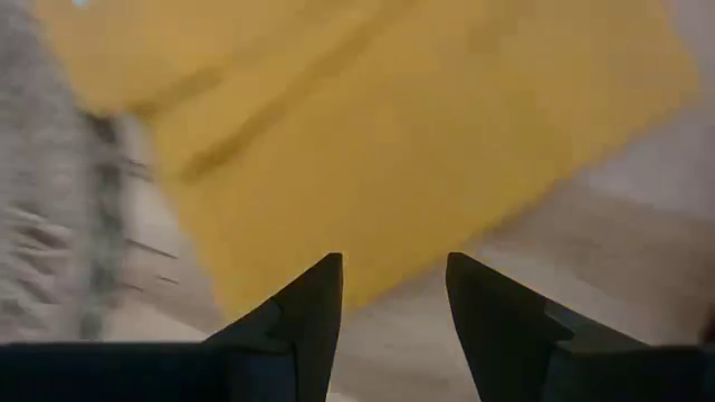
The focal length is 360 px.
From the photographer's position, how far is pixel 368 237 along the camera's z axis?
6.60 inches

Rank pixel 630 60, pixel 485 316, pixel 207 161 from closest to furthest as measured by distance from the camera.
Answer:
pixel 485 316 → pixel 630 60 → pixel 207 161

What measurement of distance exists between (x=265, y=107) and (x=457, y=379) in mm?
155

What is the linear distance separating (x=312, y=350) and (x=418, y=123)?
120 millimetres

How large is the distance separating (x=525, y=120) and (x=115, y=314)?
8.85 inches

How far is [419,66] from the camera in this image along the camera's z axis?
0.160m

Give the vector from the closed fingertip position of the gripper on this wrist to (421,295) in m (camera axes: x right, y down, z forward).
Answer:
(0.018, 0.023, 0.056)

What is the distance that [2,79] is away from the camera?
0.192m

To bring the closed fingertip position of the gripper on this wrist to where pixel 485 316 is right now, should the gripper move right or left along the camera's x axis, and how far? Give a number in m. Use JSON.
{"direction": "right", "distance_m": 0.017}

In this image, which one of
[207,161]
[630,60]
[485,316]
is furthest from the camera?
[207,161]

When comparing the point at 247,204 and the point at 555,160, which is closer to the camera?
the point at 555,160

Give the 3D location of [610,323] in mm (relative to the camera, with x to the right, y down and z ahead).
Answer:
(108, 51, 153)

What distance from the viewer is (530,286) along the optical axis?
158mm

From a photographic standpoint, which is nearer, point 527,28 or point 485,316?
point 485,316

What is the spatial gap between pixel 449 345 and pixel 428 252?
44 millimetres

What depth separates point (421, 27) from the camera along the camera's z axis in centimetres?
15.9

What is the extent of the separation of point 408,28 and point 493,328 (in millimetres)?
134

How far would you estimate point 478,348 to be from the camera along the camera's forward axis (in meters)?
0.084

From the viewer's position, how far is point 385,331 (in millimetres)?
168

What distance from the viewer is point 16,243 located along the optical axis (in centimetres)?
19.5

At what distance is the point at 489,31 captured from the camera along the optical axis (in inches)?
6.10

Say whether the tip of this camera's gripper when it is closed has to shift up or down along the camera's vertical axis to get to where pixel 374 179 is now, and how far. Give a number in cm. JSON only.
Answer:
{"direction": "up", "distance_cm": 3.0}

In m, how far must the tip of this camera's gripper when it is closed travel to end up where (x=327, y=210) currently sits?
0.068

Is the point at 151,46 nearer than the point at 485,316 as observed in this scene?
No

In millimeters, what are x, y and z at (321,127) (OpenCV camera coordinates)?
(-18, -36, 169)

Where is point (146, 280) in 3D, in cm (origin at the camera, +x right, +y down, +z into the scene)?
(-11.0, 3.9, 18.7)

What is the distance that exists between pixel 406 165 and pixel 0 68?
8.69 inches
